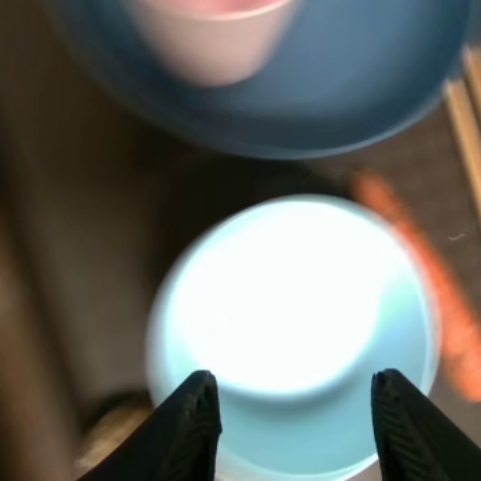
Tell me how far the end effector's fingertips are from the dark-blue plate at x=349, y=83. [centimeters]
19.7 cm
